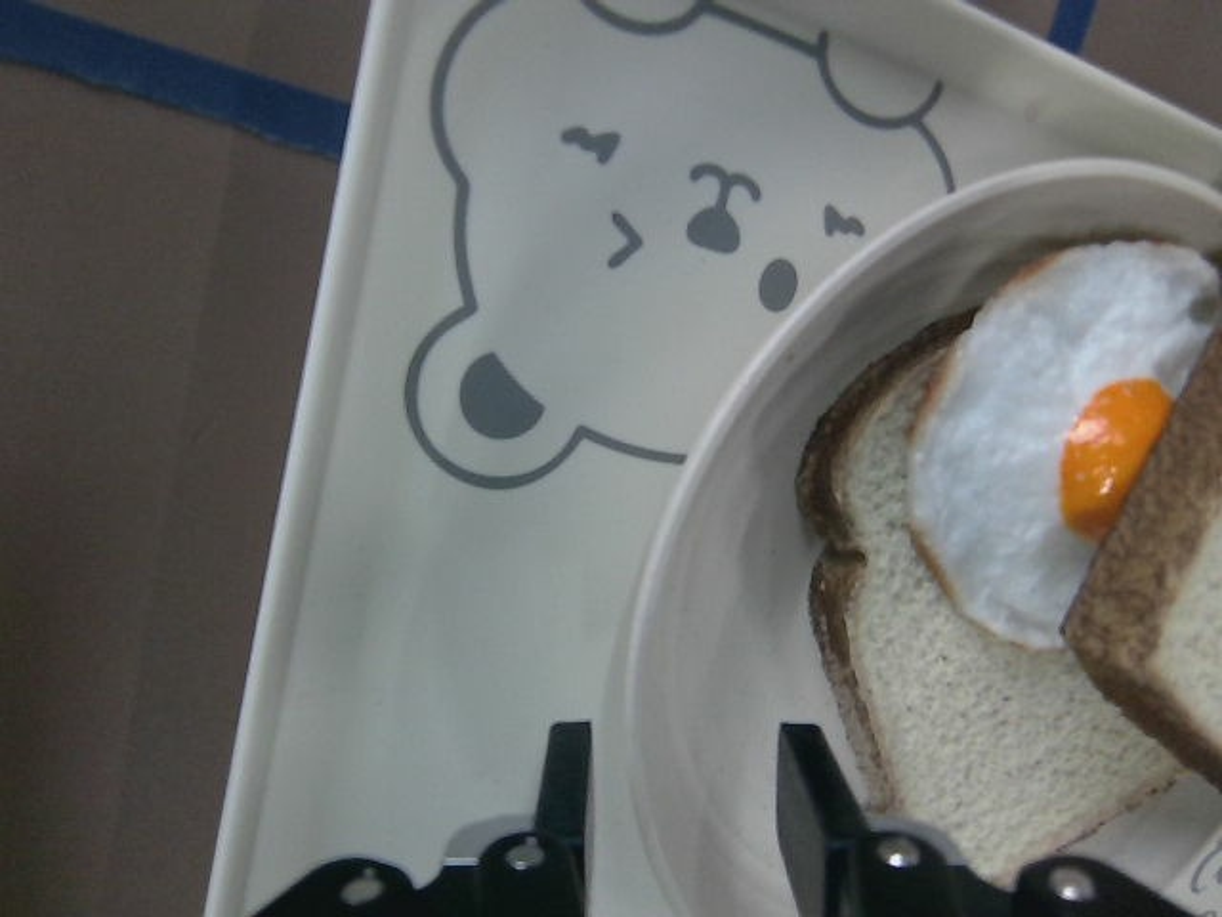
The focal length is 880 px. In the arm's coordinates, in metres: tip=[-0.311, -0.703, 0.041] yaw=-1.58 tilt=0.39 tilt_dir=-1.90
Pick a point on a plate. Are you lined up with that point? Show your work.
Plate: pixel (722, 654)
Where the gripper would land: (634, 717)
Error right in the image ≈ 0.021 m
Error up in the image ≈ 0.010 m
Image right, in the arm's axes = (cos(yaw), sin(yaw)) = (cos(-1.58), sin(-1.58)) = (-0.009, -1.000)
Image up, in the arm's axes = (-sin(yaw), cos(yaw)) = (1.000, -0.009)
Move = error right · image right + error up · image up = 0.021 · (-0.009, -1.000) + 0.010 · (1.000, -0.009) = (0.010, -0.021) m
New position = tip + move = (-0.311, -0.703) + (0.010, -0.021) = (-0.301, -0.724) m
Distance to move = √(0.010² + (-0.021)²) = 0.023 m
Lined up (within 0.02 m)? 0.023 ≥ 0.02, so no
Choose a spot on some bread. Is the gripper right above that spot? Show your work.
Bread: pixel (986, 740)
Where the gripper would land: (634, 717)
Error right in the image ≈ 0.091 m
Error up in the image ≈ -0.024 m
Image right, in the arm's axes = (cos(yaw), sin(yaw)) = (cos(-1.58), sin(-1.58)) = (-0.009, -1.000)
Image up, in the arm's axes = (-sin(yaw), cos(yaw)) = (1.000, -0.009)
Move = error right · image right + error up · image up = 0.091 · (-0.009, -1.000) + (-0.024) · (1.000, -0.009) = (-0.025, -0.091) m
New position = tip + move = (-0.311, -0.703) + (-0.025, -0.091) = (-0.336, -0.794) m
Distance to move = √((-0.025)² + (-0.091)²) = 0.094 m
Lined up (within 0.02 m)? 0.094 ≥ 0.02, so no
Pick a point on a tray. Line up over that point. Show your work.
Tray: pixel (592, 199)
Where the gripper would land: (634, 717)
Error right in the image ≈ -0.003 m
Error up in the image ≈ 0.104 m
Image right, in the arm's axes = (cos(yaw), sin(yaw)) = (cos(-1.58), sin(-1.58)) = (-0.009, -1.000)
Image up, in the arm's axes = (-sin(yaw), cos(yaw)) = (1.000, -0.009)
Move = error right · image right + error up · image up = -0.003 · (-0.009, -1.000) + 0.104 · (1.000, -0.009) = (0.104, 0.002) m
New position = tip + move = (-0.311, -0.703) + (0.104, 0.002) = (-0.207, -0.701) m
Distance to move = √(0.104² + 0.002²) = 0.104 m
Lined up before the move (within 0.02 m)? 0.104 ≥ 0.02, so no
